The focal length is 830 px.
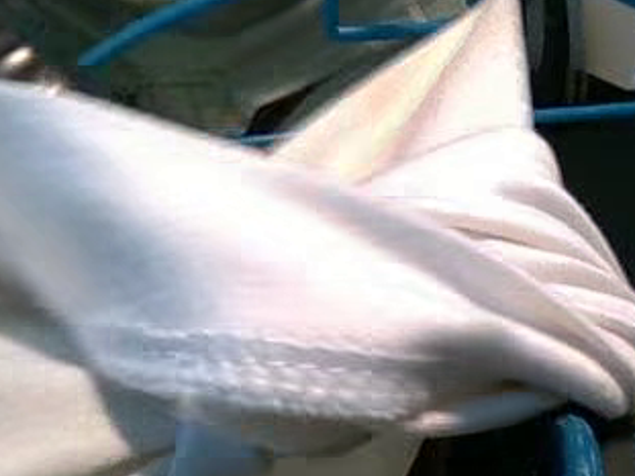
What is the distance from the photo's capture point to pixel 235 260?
0.221 ft

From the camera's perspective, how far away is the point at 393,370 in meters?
0.066

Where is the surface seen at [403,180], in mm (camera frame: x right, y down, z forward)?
(9, -6, 89)

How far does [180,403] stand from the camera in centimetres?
6.9

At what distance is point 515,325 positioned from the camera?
0.229 ft

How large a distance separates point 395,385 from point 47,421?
33mm

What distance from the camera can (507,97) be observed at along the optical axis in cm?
12.6

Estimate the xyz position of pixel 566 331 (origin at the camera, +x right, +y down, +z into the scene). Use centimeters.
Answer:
(2.3, 0.9, 7.3)

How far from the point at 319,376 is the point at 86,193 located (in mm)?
25

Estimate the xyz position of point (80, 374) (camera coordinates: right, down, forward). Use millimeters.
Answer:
(-22, 13, 81)

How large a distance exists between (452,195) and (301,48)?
16.22 inches

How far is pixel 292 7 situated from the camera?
0.477m

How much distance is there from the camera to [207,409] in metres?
0.067

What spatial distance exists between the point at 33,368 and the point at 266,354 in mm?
29

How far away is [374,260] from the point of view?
6.8 centimetres

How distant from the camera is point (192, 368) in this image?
0.067 m

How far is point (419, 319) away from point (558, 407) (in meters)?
0.017
